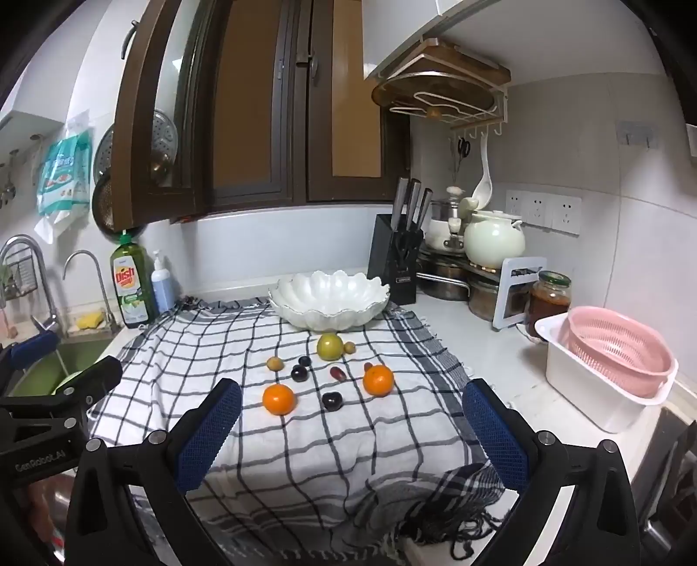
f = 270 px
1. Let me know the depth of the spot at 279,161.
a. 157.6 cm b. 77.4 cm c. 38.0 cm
b
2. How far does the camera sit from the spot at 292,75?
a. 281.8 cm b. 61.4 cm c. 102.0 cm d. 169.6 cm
b
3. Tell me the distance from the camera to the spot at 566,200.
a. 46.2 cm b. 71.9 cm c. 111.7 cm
a
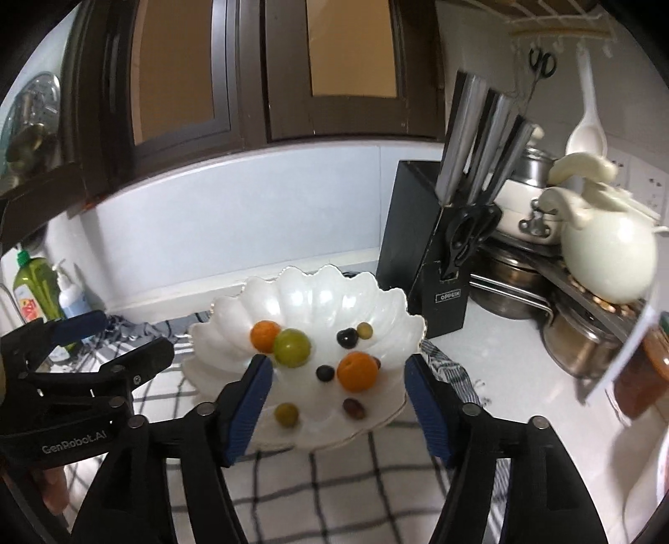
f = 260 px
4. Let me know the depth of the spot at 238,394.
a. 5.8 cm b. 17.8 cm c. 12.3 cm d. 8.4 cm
d
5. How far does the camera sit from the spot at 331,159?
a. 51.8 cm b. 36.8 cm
b
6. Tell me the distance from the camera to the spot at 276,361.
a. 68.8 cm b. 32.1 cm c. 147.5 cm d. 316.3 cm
b
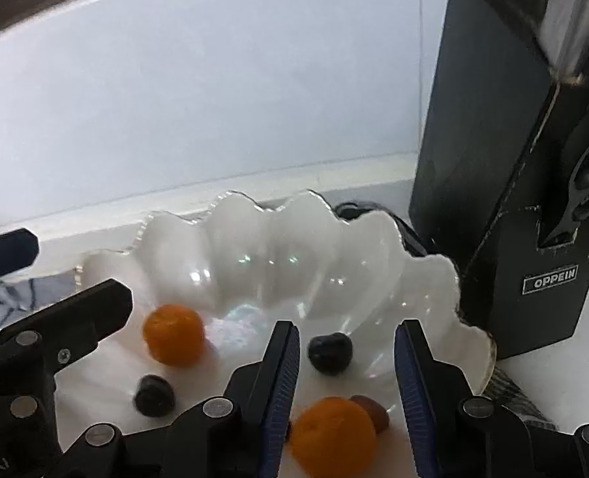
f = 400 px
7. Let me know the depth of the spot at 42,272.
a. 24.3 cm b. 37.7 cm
b
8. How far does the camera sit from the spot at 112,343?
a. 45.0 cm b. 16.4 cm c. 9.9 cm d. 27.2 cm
d
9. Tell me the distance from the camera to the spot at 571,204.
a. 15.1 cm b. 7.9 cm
a
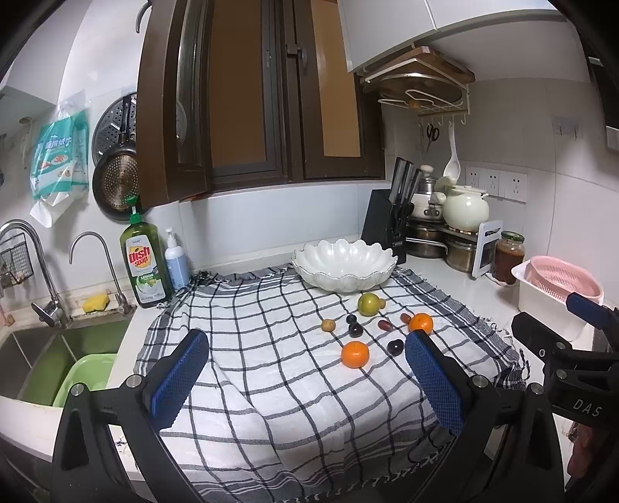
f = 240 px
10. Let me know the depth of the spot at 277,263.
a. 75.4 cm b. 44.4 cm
a
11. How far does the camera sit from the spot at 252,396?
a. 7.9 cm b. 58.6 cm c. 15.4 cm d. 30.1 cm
d
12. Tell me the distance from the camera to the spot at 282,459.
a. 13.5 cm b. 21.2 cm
b
